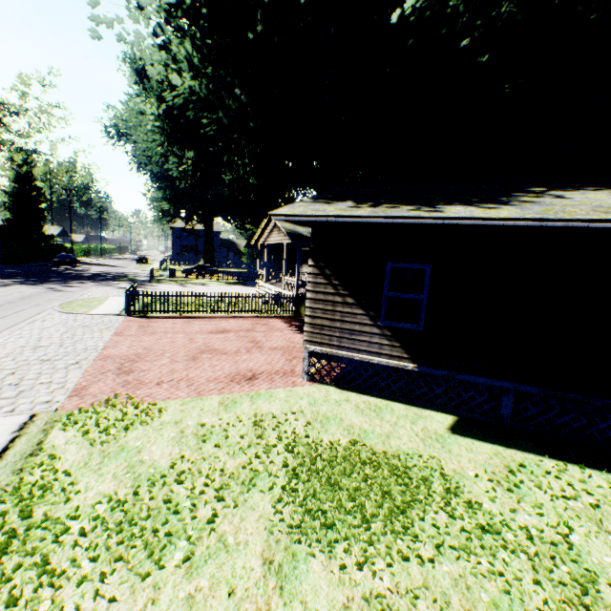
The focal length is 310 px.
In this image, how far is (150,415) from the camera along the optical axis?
6.36 m

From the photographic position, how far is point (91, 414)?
6.15 metres

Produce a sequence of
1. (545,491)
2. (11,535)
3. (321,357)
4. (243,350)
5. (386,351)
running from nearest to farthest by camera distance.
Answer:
(11,535) → (545,491) → (386,351) → (321,357) → (243,350)

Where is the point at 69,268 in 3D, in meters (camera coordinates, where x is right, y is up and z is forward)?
(-30.04, 4.67, 38.84)

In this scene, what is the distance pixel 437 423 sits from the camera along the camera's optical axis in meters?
7.00

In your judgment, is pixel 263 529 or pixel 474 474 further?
pixel 474 474

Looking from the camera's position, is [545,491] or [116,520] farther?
[545,491]

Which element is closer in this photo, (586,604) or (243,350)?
(586,604)

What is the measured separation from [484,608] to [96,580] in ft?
13.5

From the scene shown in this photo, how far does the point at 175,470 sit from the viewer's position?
487cm

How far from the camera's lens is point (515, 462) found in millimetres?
5762

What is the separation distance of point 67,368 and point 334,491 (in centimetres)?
810

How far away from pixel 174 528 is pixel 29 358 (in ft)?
26.8

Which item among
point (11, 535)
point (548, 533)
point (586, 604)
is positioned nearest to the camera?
point (586, 604)

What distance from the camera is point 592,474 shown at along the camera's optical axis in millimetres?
5586

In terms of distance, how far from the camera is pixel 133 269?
44.7 metres

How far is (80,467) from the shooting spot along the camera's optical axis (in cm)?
482

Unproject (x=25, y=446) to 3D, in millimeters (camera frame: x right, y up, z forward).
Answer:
(-4650, -2337, 5070)

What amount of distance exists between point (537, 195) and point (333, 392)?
6957mm

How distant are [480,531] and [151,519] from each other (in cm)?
442

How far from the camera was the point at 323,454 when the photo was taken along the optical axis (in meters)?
5.58

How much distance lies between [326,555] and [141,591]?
200 centimetres

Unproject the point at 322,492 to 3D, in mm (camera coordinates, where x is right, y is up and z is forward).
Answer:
(256, -2864, 4688)
